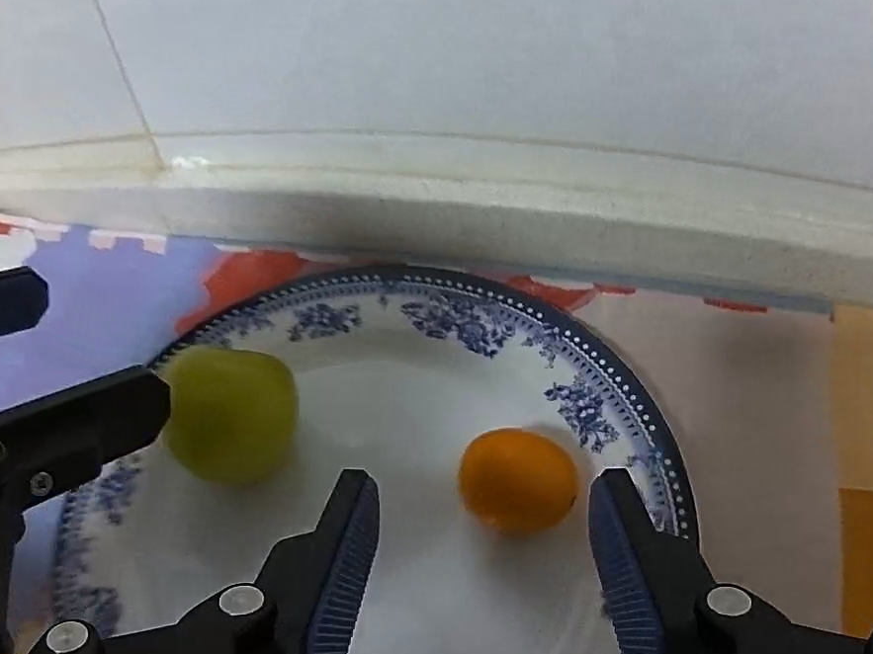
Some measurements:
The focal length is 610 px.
If the photo is rotated 180 degrees, on which side of the green apple at (235, 401) does the small orange at (515, 477) appear, right or left?
Answer: left
If someone named the wrong side of the green apple at (235, 401) for the small orange at (515, 477) from the camera's view, which side would a correction say: left or right?
Answer: right
